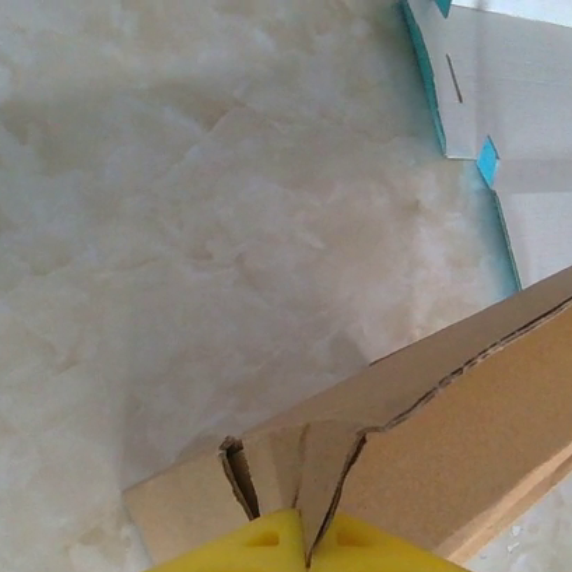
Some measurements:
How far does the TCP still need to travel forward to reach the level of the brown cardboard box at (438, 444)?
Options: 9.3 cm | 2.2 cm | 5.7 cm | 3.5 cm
3.5 cm
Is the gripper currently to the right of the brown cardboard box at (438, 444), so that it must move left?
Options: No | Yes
No
